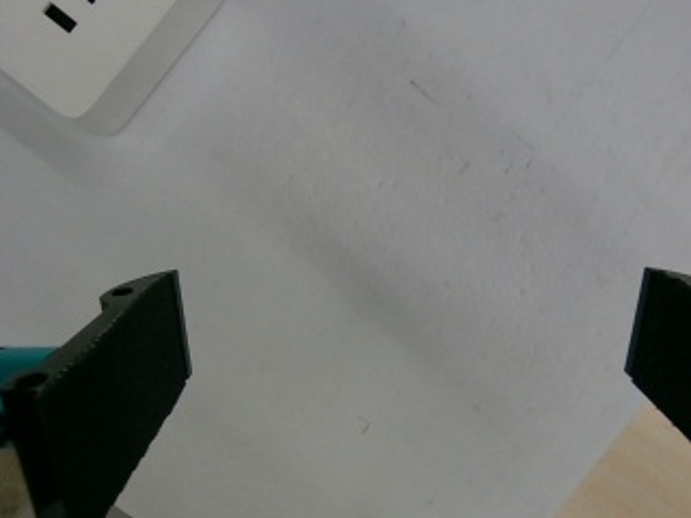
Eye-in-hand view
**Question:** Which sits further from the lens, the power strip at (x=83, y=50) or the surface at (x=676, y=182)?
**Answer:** The surface at (x=676, y=182).

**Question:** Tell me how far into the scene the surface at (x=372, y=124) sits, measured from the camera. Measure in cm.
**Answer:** Roughly 21.1 cm.

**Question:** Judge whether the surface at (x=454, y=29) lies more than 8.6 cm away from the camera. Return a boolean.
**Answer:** True

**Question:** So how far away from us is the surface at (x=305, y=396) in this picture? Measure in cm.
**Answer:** Roughly 21.6 cm.

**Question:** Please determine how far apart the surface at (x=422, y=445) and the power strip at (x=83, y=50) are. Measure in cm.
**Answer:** Roughly 21.8 cm.

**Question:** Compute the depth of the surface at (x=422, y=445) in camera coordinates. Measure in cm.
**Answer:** Roughly 21.9 cm.

